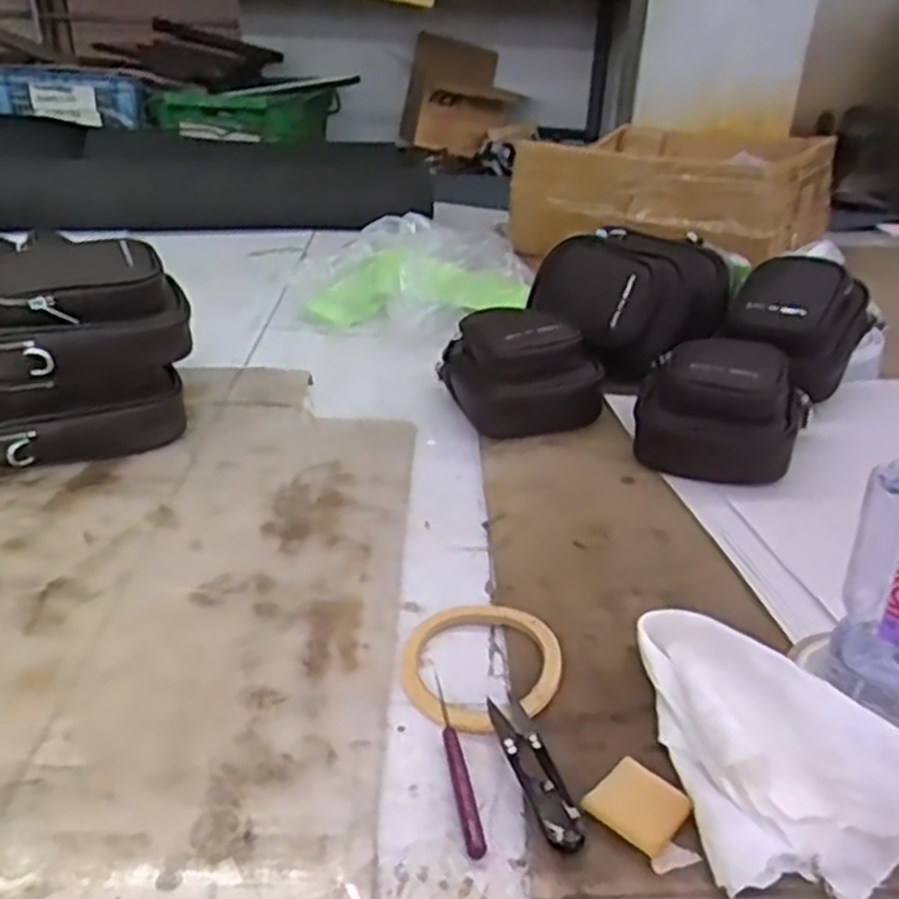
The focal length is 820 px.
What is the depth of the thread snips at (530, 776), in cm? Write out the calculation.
Edges: (492, 700), (569, 853)
Actual size ~ 8.6 cm
Size in the image = sqrt((569 - 492)**2 + (853 - 700)**2) = 171 px
Depth = focal length * actual size / size in the image = 820 * 8.6 / 171 = 41.2 cm
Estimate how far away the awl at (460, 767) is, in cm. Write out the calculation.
Edges: (435, 674), (479, 860)
Actual size ~ 10.0 cm
Size in the image = sqrt((479 - 435)**2 + (860 - 674)**2) = 191 px
Depth = focal length * actual size / size in the image = 820 * 10.0 / 191 = 42.9 cm
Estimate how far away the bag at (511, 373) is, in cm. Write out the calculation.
Edges: (437, 373), (604, 373)
Actual size ~ 15.9 cm
Size in the image = 604 - 437 = 167 px
Depth = focal length * actual size / size in the image = 820 * 15.9 / 167 = 78.1 cm
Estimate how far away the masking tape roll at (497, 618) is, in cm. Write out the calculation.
Edges: (400, 669), (563, 669)
Actual size ~ 9.6 cm
Size in the image = 563 - 400 = 163 px
Depth = focal length * actual size / size in the image = 820 * 9.6 / 163 = 48.3 cm
